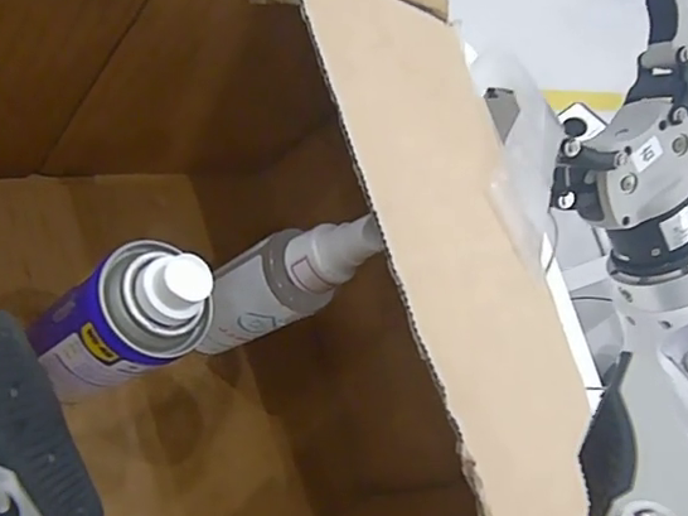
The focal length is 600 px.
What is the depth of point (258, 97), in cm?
29.6
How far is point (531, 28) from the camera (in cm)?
247.5
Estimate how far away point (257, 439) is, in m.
0.335
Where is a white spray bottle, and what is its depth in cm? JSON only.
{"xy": [294, 271], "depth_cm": 24.8}
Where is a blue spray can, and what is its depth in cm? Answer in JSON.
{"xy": [143, 308], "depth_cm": 20.0}
